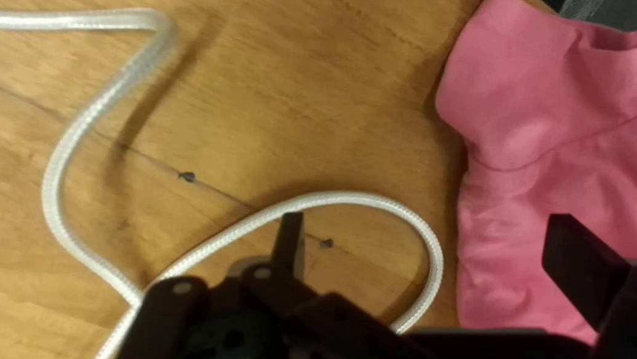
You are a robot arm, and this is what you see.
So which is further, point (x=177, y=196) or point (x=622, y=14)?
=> point (x=622, y=14)
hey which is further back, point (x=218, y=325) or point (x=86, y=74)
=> point (x=86, y=74)
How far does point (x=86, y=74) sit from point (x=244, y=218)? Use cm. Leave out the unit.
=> 8.2
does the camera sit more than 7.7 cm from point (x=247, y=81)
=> Yes
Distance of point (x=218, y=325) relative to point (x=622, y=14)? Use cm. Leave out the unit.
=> 140.4
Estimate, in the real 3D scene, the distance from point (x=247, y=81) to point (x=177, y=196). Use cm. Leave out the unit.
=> 5.6
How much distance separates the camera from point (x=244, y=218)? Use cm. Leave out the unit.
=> 19.5
